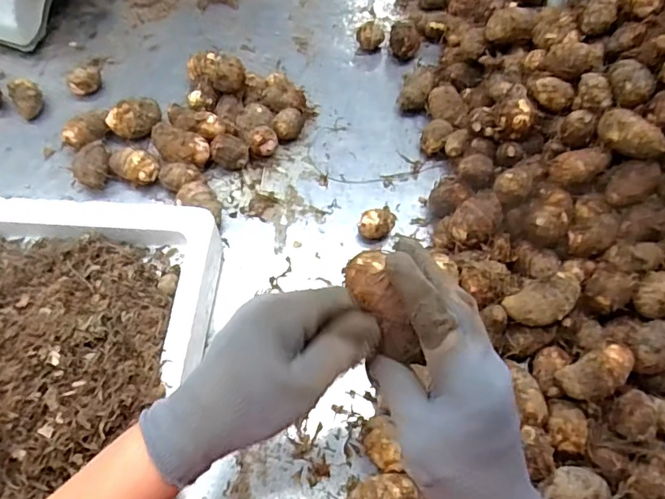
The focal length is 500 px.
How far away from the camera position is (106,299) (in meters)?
0.475

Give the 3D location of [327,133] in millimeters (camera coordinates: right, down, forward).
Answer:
(-7, -160, 695)

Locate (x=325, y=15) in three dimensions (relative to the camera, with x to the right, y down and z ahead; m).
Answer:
(-0.012, -0.389, 0.837)

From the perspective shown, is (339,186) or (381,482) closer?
(381,482)

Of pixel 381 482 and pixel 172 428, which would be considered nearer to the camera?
pixel 172 428

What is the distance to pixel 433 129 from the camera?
0.662m

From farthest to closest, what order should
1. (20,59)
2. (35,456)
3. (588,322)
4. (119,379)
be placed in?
(20,59)
(588,322)
(119,379)
(35,456)

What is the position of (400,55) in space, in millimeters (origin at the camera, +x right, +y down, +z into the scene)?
(103, -295, 766)

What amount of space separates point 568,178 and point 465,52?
9.68 inches

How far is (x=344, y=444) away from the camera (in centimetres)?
48.1

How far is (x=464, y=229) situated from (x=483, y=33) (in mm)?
310

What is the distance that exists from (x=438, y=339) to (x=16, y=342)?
1.160 ft

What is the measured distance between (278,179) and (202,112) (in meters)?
0.128

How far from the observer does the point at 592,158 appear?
557mm

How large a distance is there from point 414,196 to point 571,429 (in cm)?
31.8

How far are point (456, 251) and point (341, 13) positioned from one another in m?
0.503

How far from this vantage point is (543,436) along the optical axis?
454 mm

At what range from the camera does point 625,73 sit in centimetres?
55.8

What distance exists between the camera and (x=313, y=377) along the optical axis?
0.268 meters

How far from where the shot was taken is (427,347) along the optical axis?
269 millimetres

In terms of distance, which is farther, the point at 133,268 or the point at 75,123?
the point at 75,123

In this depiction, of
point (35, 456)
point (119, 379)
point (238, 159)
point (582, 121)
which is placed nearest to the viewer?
point (35, 456)

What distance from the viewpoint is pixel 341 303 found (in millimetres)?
281
